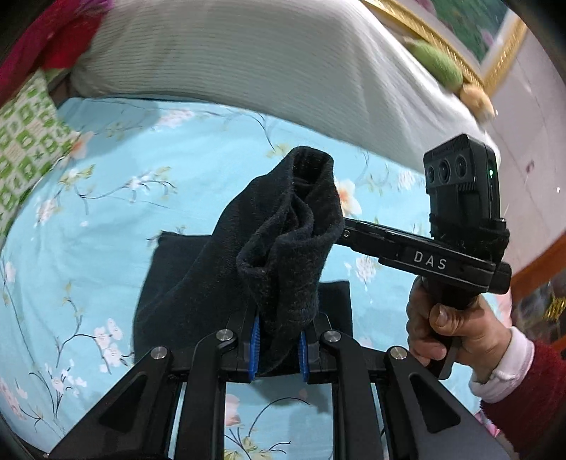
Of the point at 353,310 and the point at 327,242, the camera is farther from the point at 353,310.
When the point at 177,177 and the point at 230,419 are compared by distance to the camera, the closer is the point at 230,419.
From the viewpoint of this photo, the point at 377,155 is 49 cm away.
